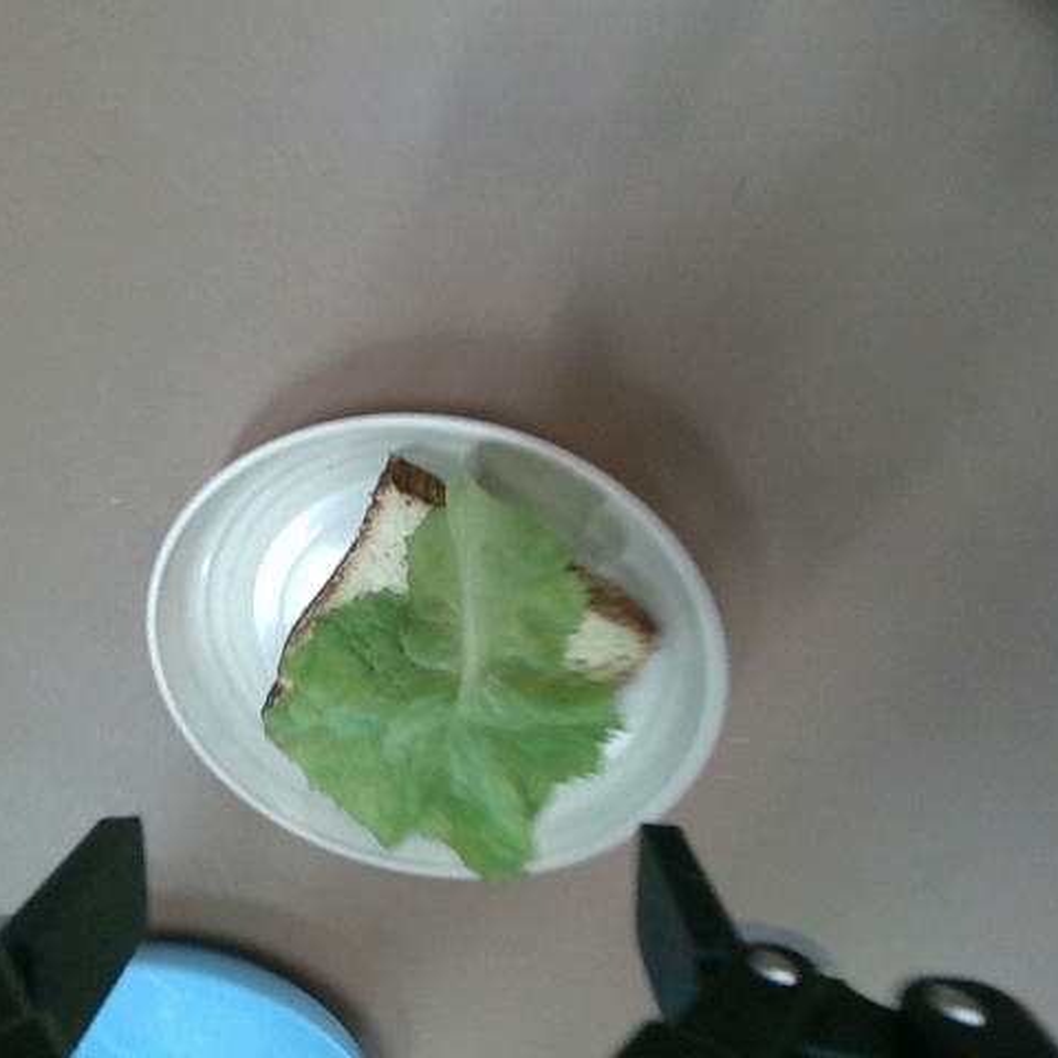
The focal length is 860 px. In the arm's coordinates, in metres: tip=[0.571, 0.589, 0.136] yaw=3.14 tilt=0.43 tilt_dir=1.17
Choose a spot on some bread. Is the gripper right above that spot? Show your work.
Bread: pixel (384, 541)
Where the gripper would land: (464, 601)
Gap right in the image ~ -0.032 m
Gap up in the image ~ -0.006 m, after correcting for the viewing angle (in raw pixels, the point is above the landing spot)
Image right, in the arm's axes = (cos(yaw), sin(yaw)) = (cos(3.14), sin(3.14)) = (-1.000, 0.002)
Image up, in the arm's axes = (-sin(yaw), cos(yaw)) = (-0.002, -1.000)
Move = gap right * image right + gap up * image up = -0.032 * (-1.000, 0.002) + (-0.006) * (-0.002, -1.000) = (0.032, 0.006) m
New position = tip + move = (0.571, 0.589) + (0.032, 0.006) = (0.603, 0.595) m
Distance to move = sqrt(0.032**2 + 0.006**2) = 0.033 m
Lined up (within 0.02 m)? 0.033 >= 0.02, so no
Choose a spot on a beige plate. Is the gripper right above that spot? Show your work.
Beige plate: pixel (217, 638)
Where the gripper would land: (464, 601)
Gap right in the image ~ -0.099 m
Gap up in the image ~ -0.054 m
Image right, in the arm's axes = (cos(yaw), sin(yaw)) = (cos(3.14), sin(3.14)) = (-1.000, 0.002)
Image up, in the arm's axes = (-sin(yaw), cos(yaw)) = (-0.002, -1.000)
Move = gap right * image right + gap up * image up = -0.099 * (-1.000, 0.002) + (-0.054) * (-0.002, -1.000) = (0.099, 0.054) m
New position = tip + move = (0.571, 0.589) + (0.099, 0.054) = (0.670, 0.643) m
Distance to move = sqrt(0.099**2 + 0.054**2) = 0.113 m
Lined up (within 0.02 m)? 0.113 >= 0.02, so no
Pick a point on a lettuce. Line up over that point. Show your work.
Lettuce: pixel (450, 708)
Where the gripper would land: (464, 601)
Gap right in the image ~ -0.002 m
Gap up in the image ~ -0.028 m
Image right, in the arm's axes = (cos(yaw), sin(yaw)) = (cos(3.14), sin(3.14)) = (-1.000, 0.002)
Image up, in the arm's axes = (-sin(yaw), cos(yaw)) = (-0.002, -1.000)
Move = gap right * image right + gap up * image up = -0.002 * (-1.000, 0.002) + (-0.028) * (-0.002, -1.000) = (0.002, 0.028) m
New position = tip + move = (0.571, 0.589) + (0.002, 0.028) = (0.573, 0.617) m
Distance to move = sqrt(0.002**2 + 0.028**2) = 0.028 m
Lined up already (within 0.02 m)? 0.028 >= 0.02, so no
